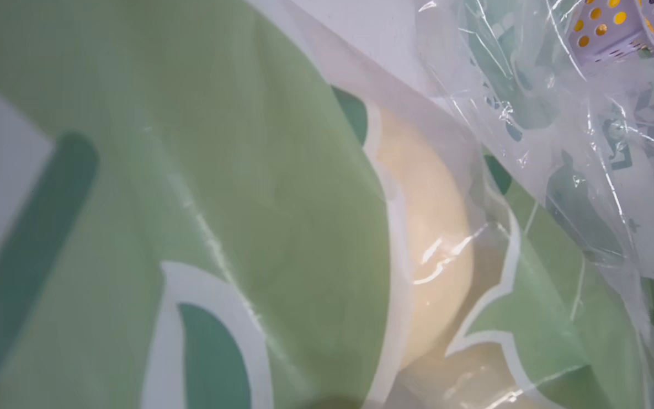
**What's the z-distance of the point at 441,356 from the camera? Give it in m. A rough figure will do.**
0.13 meters

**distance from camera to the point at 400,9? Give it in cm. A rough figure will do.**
23 centimeters

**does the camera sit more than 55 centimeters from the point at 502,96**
no

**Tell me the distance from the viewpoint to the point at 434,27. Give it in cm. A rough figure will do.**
24 centimeters

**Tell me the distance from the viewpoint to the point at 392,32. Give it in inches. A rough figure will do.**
9 inches

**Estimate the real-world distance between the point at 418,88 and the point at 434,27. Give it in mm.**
55 millimeters

